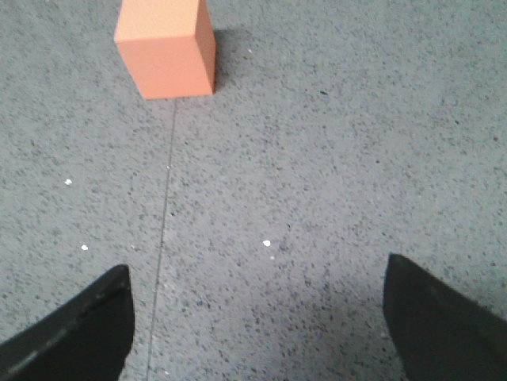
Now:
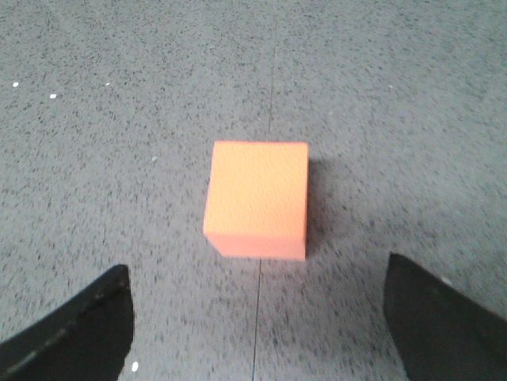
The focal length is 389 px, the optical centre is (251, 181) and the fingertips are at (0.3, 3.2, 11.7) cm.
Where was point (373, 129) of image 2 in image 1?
[269, 6]
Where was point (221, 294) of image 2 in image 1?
[142, 124]
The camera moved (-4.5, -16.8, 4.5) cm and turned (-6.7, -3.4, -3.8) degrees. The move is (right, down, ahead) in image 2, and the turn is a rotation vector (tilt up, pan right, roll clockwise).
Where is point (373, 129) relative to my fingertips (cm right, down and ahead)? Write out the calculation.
Same point in image 1: (269, 6)
Lens distortion: small
Corrected for the turn = (269, 6) rotated by (6.7, 3.4, 3.8) degrees = (308, -51)
Disparity in y = -51 - 129 = -180 px
Pixels from centre = -51 - 181 = -232 px
Depth = (focal length * move down - pixels from centre * move ahead) / disparity = (389 * (-16.8) - (-232) * 4.5) / (-180) = (-6535.2 - (-1044)) / (-180) = -5491.2 / (-180) = 30.5 cm
Right of the camera = (x - centre x) * depth / focal length = (373 - 251) * 30.5 / 389 = 9.6 cm
Down from the camera = (y - centre y) * depth / focal length = (129 - 181) * 30.5 / 389 = -4.1 cm
Offset = (right, down, depth) - fingertips = (9.6, -4.1, 30.5) - (0.3, 3.2, 11.7) = (9.3, -7.3, 18.8) cm
Between the fingers? no
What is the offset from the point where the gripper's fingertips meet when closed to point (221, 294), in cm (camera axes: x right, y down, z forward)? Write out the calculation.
Same point in image 1: (142, 124)
Lens distortion: small
Corrected for the turn = (142, 124) rotated by (6.7, 3.4, 3.8) degrees = (170, 71)
Disparity in y = 71 - 294 = -223 px
Pixels from centre = 71 - 181 = -110 px
Depth = (focal length * move down - pixels from centre * move ahead) / disparity = (389 * (-16.8) - (-110) * 4.5) / (-223) = (-6535.2 - (-495)) / (-223) = -6040.2 / (-223) = 27.1 cm
Right of the camera = (x - centre x) * depth / focal length = (221 - 251) * 27.1 / 389 = -2.1 cm
Down from the camera = (y - centre y) * depth / focal length = (294 - 181) * 27.1 / 389 = 7.9 cm
Offset = (right, down, depth) - fingertips = (-2.1, 7.9, 27.1) - (0.3, 3.2, 11.7) = (-2.4, 4.7, 15.4) cm
Between the fingers? no
